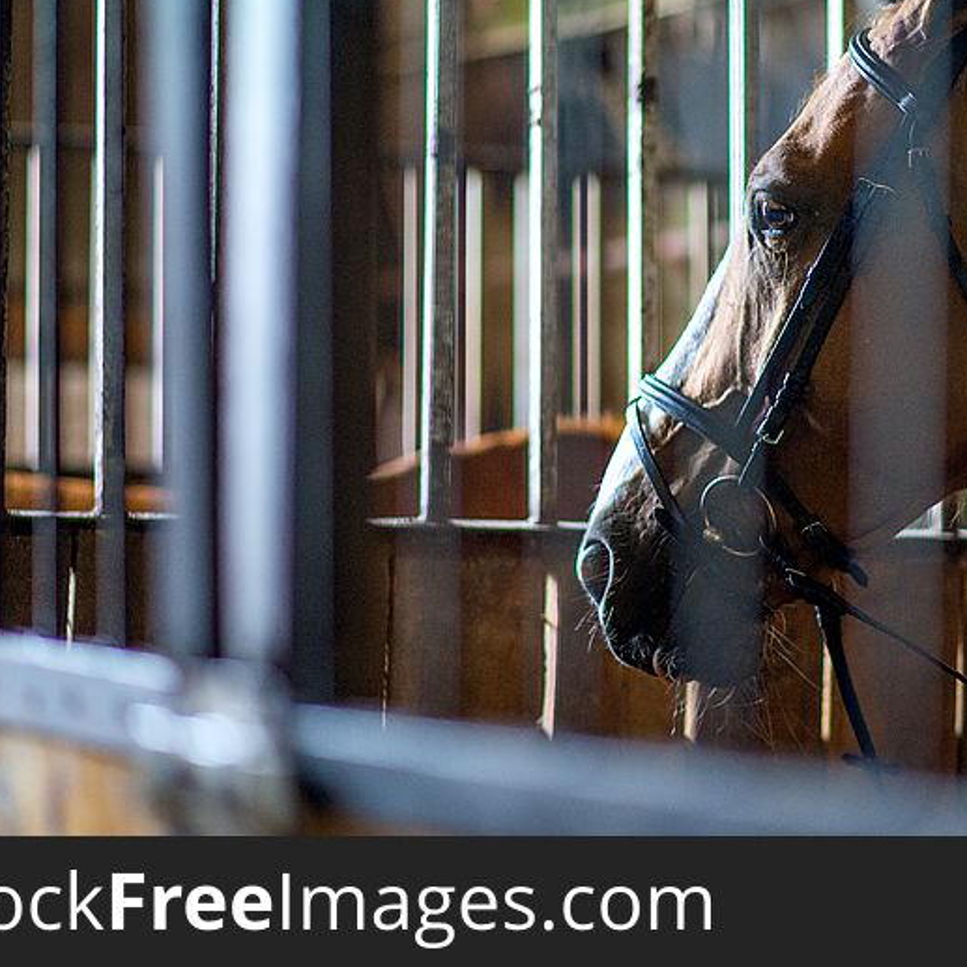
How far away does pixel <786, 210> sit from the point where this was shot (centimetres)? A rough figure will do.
232
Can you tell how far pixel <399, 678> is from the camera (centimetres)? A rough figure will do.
293
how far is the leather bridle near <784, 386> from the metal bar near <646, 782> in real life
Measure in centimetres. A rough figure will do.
85
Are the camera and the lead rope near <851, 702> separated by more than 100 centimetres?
Yep.
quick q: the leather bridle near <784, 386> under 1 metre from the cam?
Nope.
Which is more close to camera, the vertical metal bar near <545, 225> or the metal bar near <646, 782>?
metal bar
